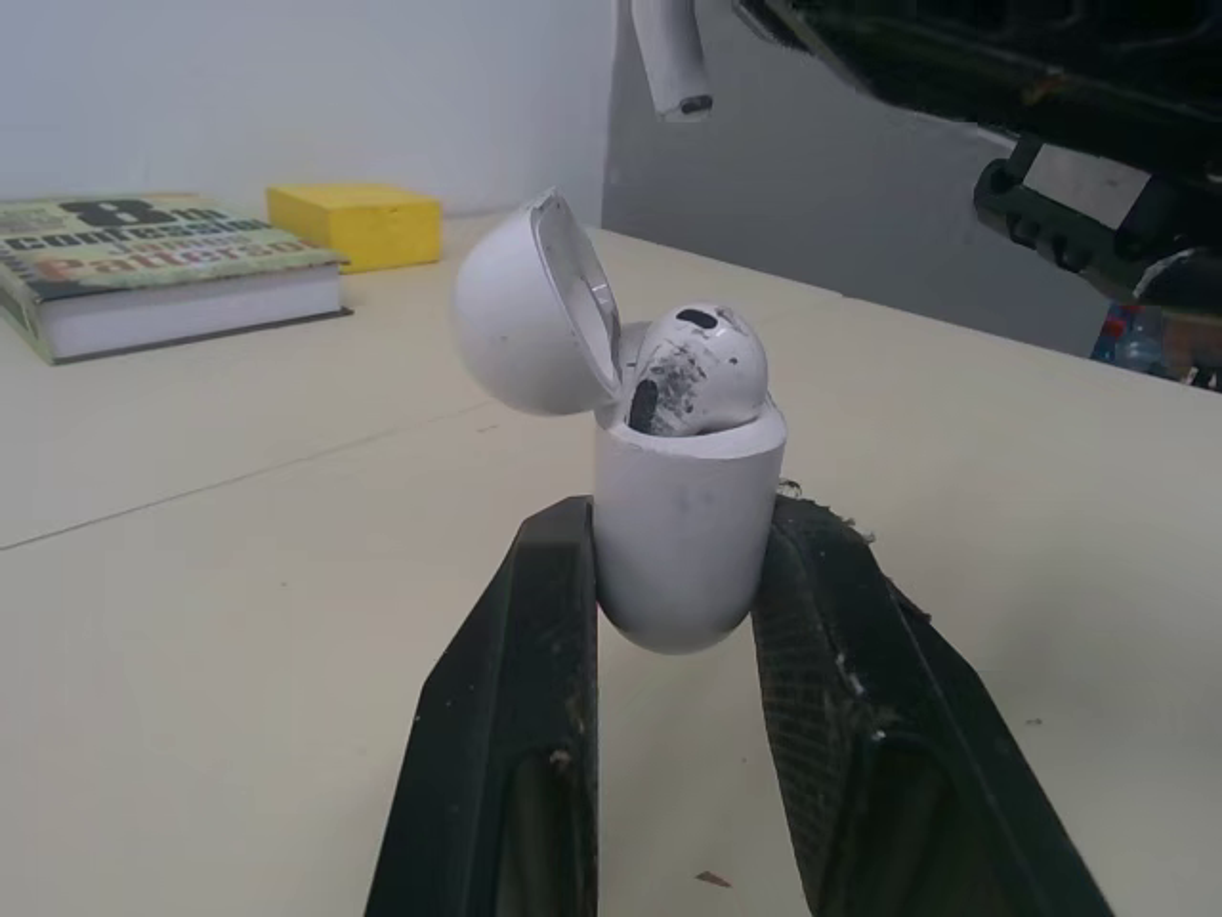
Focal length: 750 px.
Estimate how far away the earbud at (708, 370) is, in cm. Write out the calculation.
Physical size ≈ 1.3 cm
Endpoints: (636, 370), (766, 370)
Size in the image = 766 − 636 = 130 px
Distance from the camera = focal length × physical size / size in the image = 750 × 1.3 / 130 = 7.5 cm
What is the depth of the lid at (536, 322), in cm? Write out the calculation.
Physical size ≈ 2.0 cm
Endpoints: (497, 230), (574, 411)
Size in the image = √((574 − 497)² + (411 − 230)²) = 197 px
Distance from the camera = focal length × physical size / size in the image = 750 × 2.0 / 197 = 7.6 cm
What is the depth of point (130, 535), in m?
0.246
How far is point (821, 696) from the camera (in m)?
0.066
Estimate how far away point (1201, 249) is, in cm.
9.7
